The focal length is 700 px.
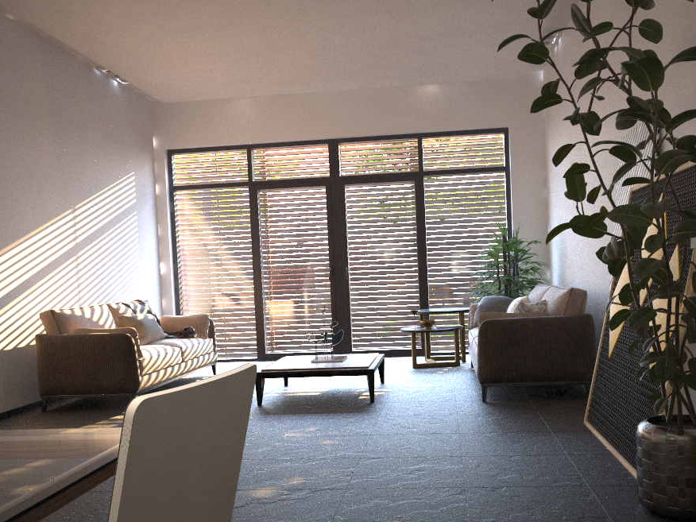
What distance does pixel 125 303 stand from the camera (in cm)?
774

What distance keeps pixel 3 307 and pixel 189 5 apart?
119 inches

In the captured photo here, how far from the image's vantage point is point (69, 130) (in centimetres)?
747

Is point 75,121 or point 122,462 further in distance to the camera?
point 75,121

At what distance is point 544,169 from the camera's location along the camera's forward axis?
894 centimetres

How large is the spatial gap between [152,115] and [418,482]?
7414 millimetres

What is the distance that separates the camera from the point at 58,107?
7285 mm

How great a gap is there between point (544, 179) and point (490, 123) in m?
0.99

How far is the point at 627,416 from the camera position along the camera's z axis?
3843mm

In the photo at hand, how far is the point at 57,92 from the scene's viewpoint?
7.29 metres

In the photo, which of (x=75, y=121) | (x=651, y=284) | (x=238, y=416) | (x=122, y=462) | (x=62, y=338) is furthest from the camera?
(x=75, y=121)

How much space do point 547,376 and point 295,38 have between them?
4.00m

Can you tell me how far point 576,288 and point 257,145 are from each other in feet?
17.1

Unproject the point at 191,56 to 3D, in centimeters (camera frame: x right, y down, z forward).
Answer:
(-161, -210, 742)

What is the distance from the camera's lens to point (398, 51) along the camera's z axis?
7.51 metres

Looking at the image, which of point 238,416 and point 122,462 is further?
point 238,416

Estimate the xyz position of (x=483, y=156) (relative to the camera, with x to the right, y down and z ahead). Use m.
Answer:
(1.77, -1.36, 9.22)

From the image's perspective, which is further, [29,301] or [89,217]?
[89,217]

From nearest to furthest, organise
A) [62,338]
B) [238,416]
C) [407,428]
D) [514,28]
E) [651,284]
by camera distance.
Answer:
[238,416] < [651,284] < [407,428] < [62,338] < [514,28]

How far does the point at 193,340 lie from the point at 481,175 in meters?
4.23

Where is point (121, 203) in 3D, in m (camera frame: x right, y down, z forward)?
(-2.70, -0.69, 8.56)

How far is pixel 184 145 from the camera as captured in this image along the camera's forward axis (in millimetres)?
9574

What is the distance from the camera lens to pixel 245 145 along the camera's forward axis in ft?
31.4
